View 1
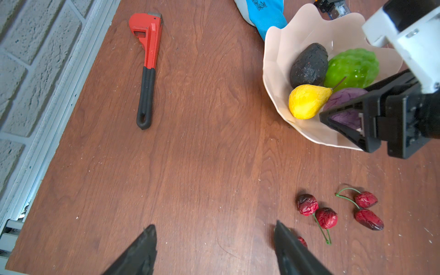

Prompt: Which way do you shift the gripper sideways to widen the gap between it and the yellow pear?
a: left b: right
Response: a

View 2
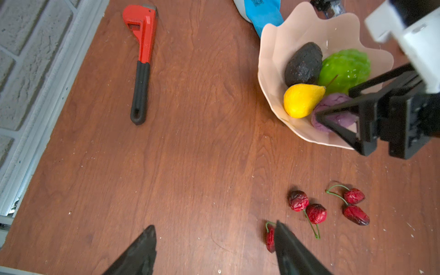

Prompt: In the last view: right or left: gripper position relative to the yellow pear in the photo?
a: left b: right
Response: a

